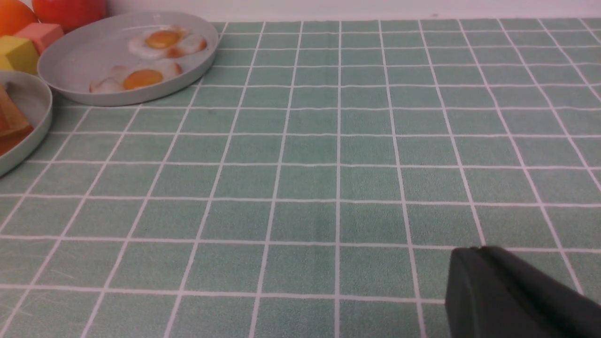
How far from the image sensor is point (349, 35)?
505 millimetres

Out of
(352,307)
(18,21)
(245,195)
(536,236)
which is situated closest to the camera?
(352,307)

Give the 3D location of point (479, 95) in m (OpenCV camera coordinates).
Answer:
(0.161, -0.077, 0.404)

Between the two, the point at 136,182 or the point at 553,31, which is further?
the point at 553,31

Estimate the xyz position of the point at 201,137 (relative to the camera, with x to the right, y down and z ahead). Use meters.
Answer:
(-0.096, -0.035, 0.377)

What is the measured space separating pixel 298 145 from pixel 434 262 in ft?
0.49

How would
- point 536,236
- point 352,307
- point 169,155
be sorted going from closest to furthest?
point 352,307 → point 536,236 → point 169,155

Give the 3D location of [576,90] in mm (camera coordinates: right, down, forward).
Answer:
(251, -81, 402)

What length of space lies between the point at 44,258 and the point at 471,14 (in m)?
0.51

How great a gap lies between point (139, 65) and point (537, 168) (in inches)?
15.66

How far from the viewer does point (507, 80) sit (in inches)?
16.58

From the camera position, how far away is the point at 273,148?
14.25 inches

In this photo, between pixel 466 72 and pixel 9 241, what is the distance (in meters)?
0.42

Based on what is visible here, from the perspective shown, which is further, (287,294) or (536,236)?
(536,236)

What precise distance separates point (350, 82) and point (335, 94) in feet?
0.09

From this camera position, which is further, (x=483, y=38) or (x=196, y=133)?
(x=483, y=38)

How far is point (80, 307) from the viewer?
260 mm

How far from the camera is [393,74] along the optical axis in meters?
0.44

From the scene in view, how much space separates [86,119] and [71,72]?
89mm

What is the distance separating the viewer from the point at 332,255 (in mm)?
280

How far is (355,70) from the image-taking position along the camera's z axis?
1.469ft

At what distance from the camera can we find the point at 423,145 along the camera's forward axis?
0.36 metres

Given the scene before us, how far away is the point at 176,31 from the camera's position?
1.667 ft
